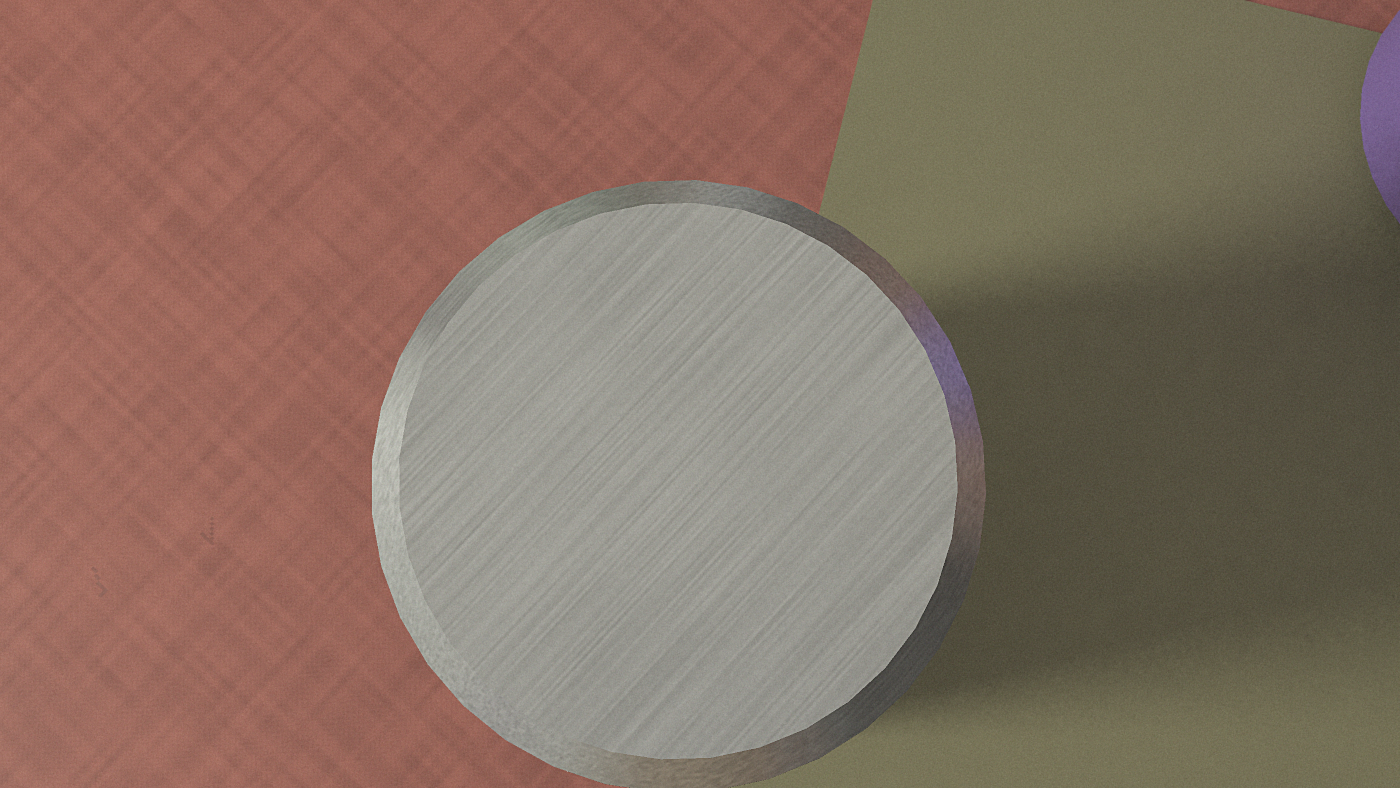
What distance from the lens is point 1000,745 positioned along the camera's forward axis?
299 millimetres

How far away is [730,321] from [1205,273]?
0.480ft

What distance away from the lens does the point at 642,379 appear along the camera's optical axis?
0.648 ft

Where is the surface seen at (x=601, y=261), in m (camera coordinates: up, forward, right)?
(0.016, 0.200, -0.012)

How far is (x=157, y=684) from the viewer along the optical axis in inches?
11.86

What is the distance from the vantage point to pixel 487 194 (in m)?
0.315

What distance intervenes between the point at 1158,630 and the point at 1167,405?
0.041m

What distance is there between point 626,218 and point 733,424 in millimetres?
28

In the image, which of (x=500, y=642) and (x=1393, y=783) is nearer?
(x=500, y=642)

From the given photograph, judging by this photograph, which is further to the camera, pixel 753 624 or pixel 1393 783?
pixel 1393 783

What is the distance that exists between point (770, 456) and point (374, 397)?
0.133 meters

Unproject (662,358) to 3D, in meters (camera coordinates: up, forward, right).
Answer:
(0.004, 0.198, -0.004)

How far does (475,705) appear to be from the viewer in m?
0.195

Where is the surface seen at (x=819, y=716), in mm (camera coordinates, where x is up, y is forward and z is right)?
(-37, 192, 14)

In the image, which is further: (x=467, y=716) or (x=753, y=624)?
(x=467, y=716)

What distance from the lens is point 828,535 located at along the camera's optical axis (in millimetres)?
195

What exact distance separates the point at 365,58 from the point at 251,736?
0.423 ft

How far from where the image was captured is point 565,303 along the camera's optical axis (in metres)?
0.199

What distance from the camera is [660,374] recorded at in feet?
0.649

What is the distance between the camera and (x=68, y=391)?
310mm

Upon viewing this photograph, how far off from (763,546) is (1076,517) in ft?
0.416
